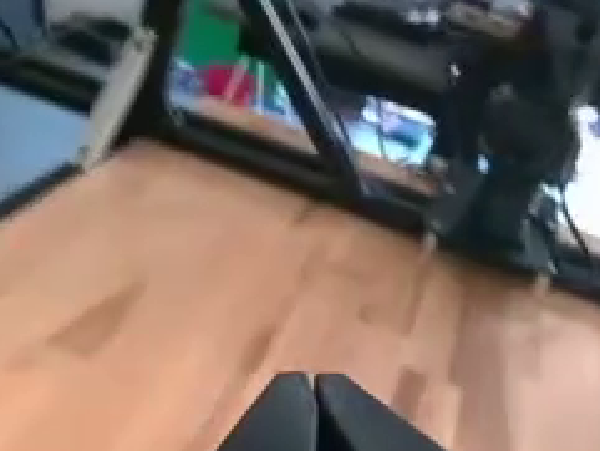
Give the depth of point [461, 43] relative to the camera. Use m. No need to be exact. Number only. 0.58
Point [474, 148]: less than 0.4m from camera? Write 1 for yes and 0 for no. 0
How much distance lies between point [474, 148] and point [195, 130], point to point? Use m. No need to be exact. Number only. 0.28
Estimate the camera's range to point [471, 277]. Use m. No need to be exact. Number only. 0.74
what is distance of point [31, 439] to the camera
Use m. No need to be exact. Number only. 0.42
